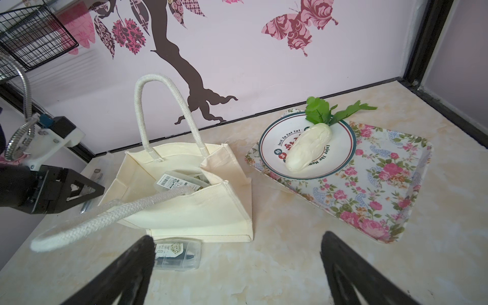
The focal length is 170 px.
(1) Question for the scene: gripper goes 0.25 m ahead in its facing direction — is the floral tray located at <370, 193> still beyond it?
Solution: Nope.
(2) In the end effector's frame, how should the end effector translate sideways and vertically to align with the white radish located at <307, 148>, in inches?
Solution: Right: 5.3 in and down: 2.6 in.
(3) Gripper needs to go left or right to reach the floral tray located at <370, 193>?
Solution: Right.
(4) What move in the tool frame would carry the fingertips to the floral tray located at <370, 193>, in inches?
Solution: Right: 8.9 in, down: 4.3 in and forward: 6.6 in.
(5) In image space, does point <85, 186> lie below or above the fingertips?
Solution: Above.
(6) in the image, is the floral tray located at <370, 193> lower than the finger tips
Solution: Nope.
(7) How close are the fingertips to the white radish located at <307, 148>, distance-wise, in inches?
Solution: Approx. 11.1 in.
